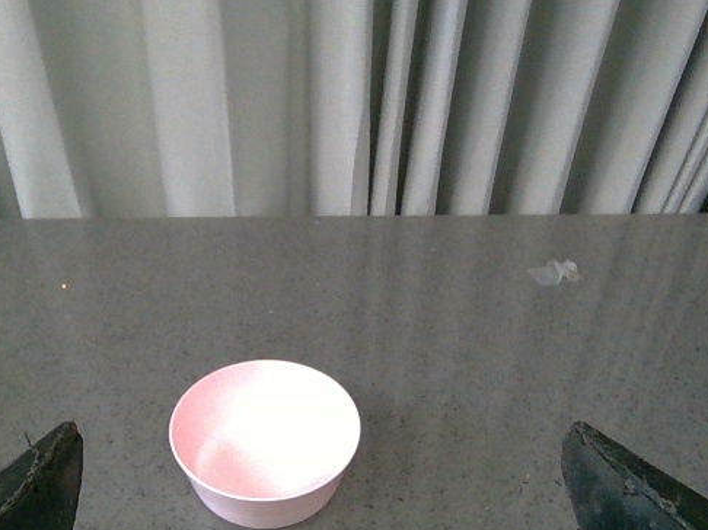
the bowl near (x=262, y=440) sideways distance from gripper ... 1.7 cm left.
